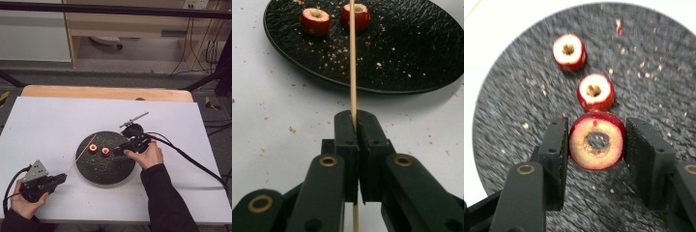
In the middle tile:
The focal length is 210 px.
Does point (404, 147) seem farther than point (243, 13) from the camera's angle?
No

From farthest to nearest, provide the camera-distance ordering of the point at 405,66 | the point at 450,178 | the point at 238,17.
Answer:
the point at 238,17
the point at 405,66
the point at 450,178

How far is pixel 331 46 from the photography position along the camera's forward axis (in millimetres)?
202

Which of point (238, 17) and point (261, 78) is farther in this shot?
point (238, 17)

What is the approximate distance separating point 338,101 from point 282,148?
0.060 m

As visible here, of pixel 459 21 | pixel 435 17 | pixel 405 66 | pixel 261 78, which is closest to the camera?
pixel 261 78

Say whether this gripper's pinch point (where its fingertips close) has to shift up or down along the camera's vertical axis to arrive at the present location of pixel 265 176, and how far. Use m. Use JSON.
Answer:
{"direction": "down", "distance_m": 0.030}

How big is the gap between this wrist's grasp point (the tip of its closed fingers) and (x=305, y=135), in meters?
0.048

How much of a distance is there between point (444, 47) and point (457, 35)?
2.5 cm

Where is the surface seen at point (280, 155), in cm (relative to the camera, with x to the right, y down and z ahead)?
(-4.5, 2.6, 13.7)

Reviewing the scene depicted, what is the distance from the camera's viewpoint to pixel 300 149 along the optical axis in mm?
142

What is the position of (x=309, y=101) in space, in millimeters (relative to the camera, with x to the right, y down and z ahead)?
(-31, -11, 169)

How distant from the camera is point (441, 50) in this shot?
0.720 ft

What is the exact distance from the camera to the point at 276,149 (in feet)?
0.457

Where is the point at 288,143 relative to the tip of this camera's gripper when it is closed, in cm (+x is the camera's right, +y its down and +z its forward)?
(-4.2, 1.2, 3.0)

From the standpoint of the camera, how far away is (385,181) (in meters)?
0.068

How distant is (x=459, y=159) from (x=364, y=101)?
84 mm

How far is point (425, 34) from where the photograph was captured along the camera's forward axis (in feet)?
0.786

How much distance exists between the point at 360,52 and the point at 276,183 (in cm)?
14.2

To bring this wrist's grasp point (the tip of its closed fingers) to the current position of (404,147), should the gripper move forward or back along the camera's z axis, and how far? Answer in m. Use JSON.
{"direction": "forward", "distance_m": 0.044}

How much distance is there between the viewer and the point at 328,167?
0.065 meters

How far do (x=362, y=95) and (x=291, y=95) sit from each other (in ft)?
0.197

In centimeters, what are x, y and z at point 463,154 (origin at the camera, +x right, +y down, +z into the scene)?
(8.6, 2.9, 16.3)

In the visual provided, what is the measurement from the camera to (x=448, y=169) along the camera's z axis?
15.3cm

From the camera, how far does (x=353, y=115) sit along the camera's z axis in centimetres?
9.3

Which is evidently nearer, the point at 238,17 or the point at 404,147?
the point at 404,147
